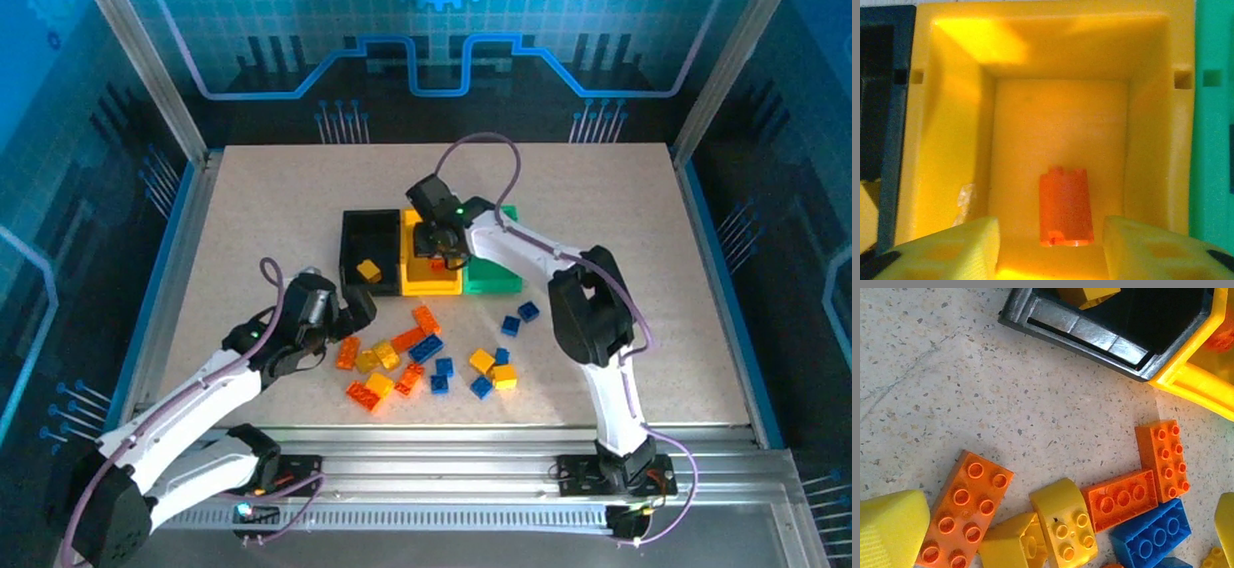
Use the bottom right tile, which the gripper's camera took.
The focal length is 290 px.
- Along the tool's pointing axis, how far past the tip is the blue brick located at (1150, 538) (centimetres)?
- Around 8.3 cm to go.
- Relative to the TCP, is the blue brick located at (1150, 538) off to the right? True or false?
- true
